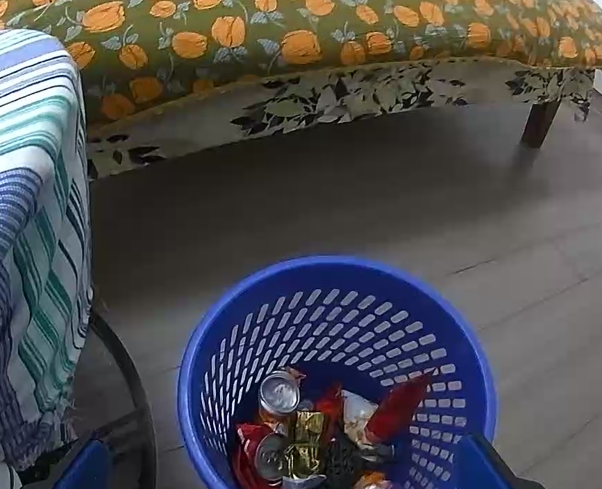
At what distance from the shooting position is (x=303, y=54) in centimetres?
49.3

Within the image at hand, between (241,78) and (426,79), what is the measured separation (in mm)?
386

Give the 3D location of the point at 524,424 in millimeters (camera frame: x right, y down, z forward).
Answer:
(350, 259, 547)

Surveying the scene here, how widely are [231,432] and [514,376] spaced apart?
0.454 metres

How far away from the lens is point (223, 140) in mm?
665

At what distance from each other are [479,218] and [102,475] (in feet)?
2.823

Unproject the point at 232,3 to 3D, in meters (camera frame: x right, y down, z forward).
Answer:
(-0.079, -0.302, 0.461)

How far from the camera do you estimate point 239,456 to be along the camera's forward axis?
417mm

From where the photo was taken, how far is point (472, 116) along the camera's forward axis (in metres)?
1.121

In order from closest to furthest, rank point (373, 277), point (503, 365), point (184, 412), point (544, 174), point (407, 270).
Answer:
point (184, 412)
point (373, 277)
point (503, 365)
point (407, 270)
point (544, 174)

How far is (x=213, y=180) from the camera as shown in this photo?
33.15 inches

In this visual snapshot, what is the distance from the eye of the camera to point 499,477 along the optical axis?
0.079 meters

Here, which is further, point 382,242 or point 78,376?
point 382,242

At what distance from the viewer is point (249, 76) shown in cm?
49.7

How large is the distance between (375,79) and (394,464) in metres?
0.590

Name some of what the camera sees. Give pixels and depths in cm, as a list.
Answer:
- blue perforated trash basket (450, 345): 36.2 cm
- orange-flowered cover (284, 12): 47.9 cm

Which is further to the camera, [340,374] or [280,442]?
[340,374]

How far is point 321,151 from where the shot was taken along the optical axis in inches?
36.48
